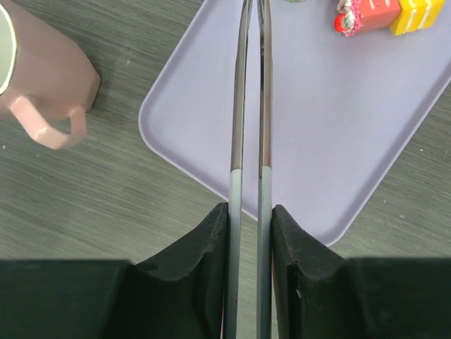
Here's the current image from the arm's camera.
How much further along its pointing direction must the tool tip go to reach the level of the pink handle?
About 6.8 cm.
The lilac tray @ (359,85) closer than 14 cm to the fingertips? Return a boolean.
False
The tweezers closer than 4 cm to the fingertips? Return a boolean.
True
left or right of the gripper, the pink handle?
Left.
